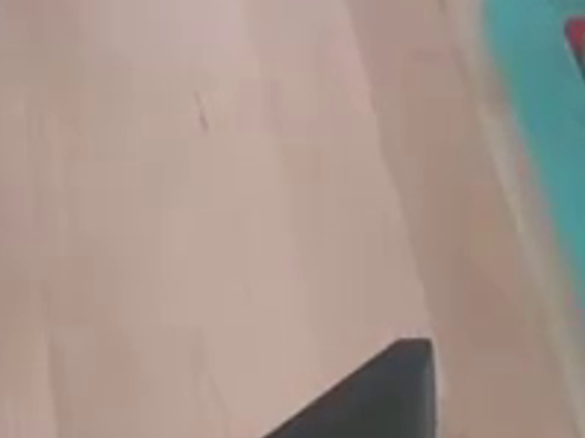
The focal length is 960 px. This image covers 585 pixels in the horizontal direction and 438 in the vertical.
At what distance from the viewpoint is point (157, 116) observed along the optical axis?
1.369 ft

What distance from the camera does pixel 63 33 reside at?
1.417 feet

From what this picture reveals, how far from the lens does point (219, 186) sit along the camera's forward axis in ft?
1.325

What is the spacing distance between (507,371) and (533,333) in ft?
0.070

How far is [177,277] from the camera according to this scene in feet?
1.253

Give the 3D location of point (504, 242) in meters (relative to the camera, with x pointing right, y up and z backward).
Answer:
(0.091, -0.010, -0.405)

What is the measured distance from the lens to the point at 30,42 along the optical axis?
0.429 m

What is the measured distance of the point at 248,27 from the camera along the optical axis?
44.6 centimetres

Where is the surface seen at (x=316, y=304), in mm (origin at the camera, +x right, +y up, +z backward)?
(11, -33, -381)

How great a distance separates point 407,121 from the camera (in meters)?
0.430

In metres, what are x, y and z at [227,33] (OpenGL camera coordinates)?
(-0.026, 0.082, -0.443)

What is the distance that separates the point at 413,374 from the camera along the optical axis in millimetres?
93

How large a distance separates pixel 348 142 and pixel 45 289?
135 mm

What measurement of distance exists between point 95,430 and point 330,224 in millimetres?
119

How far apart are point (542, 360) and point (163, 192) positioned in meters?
0.166

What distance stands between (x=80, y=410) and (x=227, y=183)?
0.106 metres

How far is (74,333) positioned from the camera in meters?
0.367
